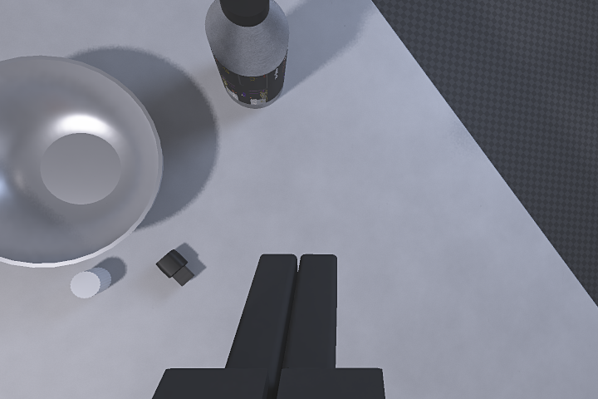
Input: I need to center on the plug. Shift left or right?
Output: left
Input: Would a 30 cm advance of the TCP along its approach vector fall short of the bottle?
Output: no
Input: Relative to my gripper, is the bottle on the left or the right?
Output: left
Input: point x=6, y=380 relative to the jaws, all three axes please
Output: left by 27.4 cm, down by 19.9 cm, forward by 10.7 cm
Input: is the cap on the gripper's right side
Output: no
